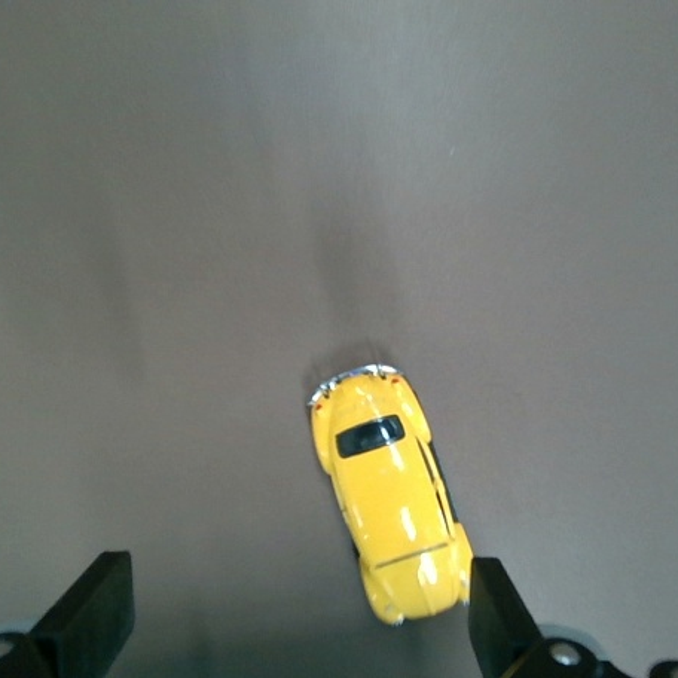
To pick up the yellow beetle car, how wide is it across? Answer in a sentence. The breadth of the yellow beetle car is about 1.6 inches.
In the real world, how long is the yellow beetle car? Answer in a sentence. The span of the yellow beetle car along its longest direction is 3.9 inches.
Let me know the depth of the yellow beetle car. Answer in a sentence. The yellow beetle car is at a depth of 8.3 inches.
